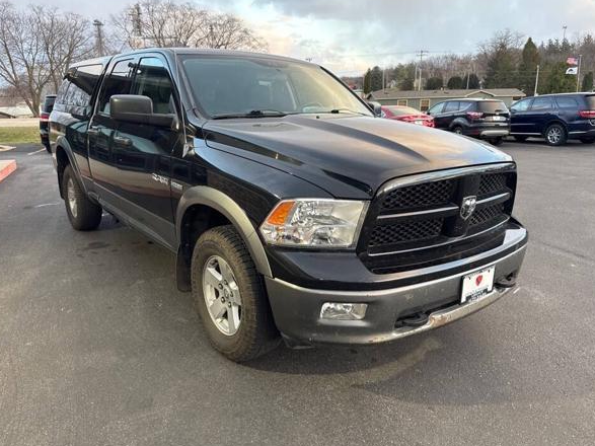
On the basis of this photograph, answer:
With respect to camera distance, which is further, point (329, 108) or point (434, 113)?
point (434, 113)

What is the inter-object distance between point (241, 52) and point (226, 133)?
1.45 m

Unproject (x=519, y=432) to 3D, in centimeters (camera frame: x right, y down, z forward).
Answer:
(109, 102, 225)

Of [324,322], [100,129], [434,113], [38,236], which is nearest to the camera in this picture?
[324,322]

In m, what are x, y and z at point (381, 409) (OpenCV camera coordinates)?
(0.44, 0.98, 2.42)

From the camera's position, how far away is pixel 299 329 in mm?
2229

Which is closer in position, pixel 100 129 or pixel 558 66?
pixel 100 129

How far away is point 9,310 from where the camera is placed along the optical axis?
348cm

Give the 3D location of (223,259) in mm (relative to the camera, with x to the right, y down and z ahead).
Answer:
(-418, 209, 2600)

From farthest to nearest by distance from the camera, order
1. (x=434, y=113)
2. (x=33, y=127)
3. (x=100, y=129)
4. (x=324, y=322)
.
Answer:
(x=33, y=127), (x=434, y=113), (x=100, y=129), (x=324, y=322)

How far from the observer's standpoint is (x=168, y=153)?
3088mm

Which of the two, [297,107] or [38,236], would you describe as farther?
[38,236]

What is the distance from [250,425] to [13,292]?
8.60ft

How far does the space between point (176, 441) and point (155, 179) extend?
1.79 meters

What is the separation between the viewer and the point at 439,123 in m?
16.9

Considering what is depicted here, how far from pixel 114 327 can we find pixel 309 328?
169cm

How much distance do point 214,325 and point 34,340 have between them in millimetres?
1253

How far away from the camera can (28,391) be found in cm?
253

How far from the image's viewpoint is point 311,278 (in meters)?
2.10

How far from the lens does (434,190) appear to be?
237 cm

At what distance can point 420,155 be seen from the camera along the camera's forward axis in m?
2.40

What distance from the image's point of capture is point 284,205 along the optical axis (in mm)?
2189

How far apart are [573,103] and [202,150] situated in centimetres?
1600
